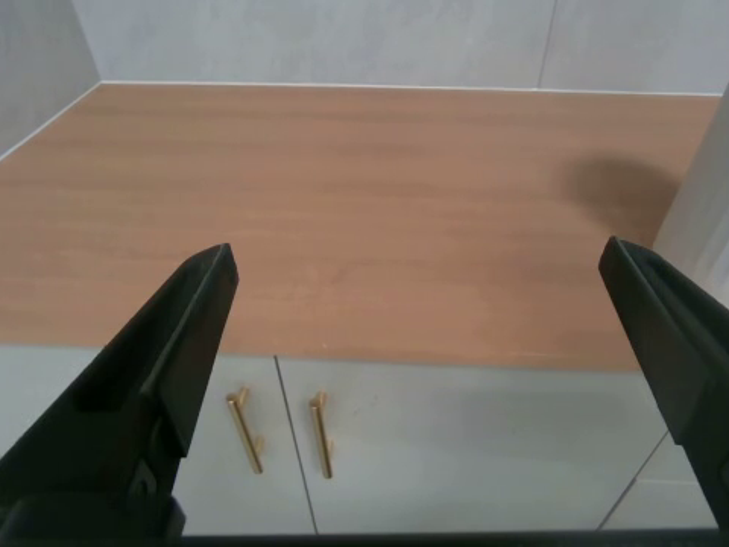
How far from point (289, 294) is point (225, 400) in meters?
0.135

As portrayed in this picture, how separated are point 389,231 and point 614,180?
0.328 m

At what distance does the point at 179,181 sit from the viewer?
2.168 feet

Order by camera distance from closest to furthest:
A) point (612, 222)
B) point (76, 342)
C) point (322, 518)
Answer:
point (76, 342) → point (612, 222) → point (322, 518)

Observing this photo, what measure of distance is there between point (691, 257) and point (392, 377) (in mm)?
306

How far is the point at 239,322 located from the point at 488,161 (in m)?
0.420

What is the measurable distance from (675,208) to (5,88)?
882 mm

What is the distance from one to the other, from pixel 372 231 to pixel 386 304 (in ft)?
0.386

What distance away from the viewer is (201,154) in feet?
2.355

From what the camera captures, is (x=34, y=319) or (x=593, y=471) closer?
(x=34, y=319)

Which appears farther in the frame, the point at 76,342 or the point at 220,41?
the point at 220,41

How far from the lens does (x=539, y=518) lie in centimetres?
72.0

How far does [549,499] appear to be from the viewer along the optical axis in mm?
664

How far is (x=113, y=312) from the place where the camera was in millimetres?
485

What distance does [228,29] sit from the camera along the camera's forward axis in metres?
0.857

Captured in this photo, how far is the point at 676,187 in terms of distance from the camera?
632 millimetres

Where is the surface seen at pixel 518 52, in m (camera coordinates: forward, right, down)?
(0.843, 0.268, -0.381)

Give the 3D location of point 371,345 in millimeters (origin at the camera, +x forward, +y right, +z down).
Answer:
(446, 8, 65)

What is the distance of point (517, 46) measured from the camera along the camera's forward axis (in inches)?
32.91

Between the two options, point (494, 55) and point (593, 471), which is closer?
point (593, 471)

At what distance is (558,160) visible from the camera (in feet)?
2.279

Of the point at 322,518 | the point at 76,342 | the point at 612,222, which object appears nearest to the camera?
the point at 76,342

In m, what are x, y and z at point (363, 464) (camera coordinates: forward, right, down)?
(0.622, 0.001, 0.241)
